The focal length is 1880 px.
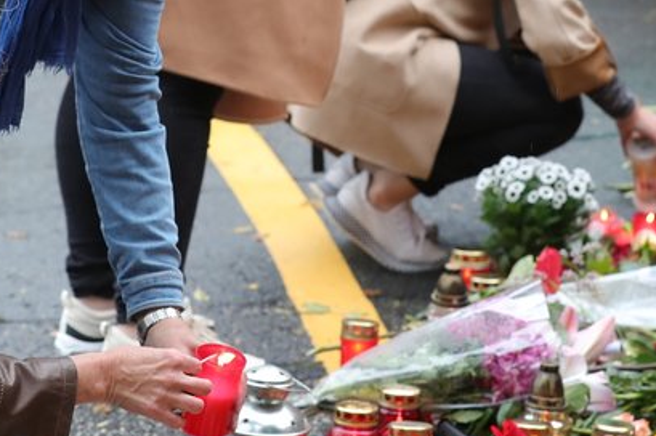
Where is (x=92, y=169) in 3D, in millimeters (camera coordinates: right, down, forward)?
(-400, -83, 3170)

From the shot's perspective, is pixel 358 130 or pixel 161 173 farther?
pixel 358 130

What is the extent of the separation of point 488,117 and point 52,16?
1684 millimetres

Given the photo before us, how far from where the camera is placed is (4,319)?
4.14 meters

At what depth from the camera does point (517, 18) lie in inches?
179

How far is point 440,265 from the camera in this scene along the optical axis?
464 cm

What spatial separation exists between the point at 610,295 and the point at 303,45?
789 mm

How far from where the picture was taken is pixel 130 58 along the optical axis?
314 centimetres

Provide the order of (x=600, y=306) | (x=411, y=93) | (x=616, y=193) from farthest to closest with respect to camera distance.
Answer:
(x=616, y=193) > (x=411, y=93) > (x=600, y=306)

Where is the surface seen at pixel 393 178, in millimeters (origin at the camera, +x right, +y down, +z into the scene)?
(158, -95, 4536)

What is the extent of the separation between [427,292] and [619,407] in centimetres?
107

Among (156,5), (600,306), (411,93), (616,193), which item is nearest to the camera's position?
(156,5)

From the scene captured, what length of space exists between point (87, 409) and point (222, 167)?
1.91m

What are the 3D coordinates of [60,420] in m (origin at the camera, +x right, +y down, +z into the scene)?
(-0.35, 0.27, 2.49)

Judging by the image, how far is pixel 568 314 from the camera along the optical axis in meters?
3.57

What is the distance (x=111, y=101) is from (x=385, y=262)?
61.7 inches

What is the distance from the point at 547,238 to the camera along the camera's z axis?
14.3ft

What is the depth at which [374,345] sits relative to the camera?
12.0ft

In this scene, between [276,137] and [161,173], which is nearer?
[161,173]

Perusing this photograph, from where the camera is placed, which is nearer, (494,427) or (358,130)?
(494,427)

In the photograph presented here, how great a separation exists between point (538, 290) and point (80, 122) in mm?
1016

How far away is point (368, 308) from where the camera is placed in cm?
435

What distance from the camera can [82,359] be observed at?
2.53 meters
